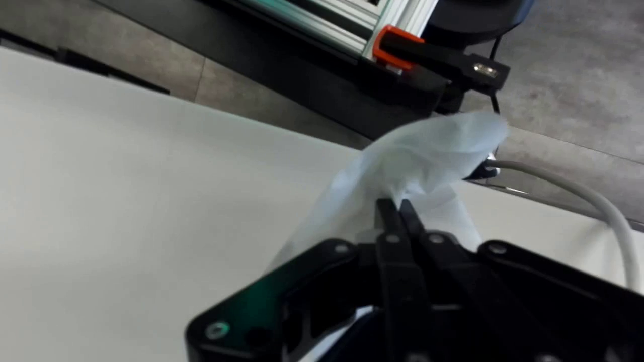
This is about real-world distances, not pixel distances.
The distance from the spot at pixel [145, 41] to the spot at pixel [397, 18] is 1.053 m.
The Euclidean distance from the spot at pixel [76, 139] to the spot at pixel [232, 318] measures 0.247 m.
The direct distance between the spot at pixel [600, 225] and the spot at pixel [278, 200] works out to 0.222 m.
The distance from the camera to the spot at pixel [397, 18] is 0.323 m.
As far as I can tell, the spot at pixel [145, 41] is 1.131 m from the camera.
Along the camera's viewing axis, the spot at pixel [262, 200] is 0.263 m out.
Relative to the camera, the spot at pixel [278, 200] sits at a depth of 0.262 m.
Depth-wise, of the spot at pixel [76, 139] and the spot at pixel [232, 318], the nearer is the spot at pixel [232, 318].
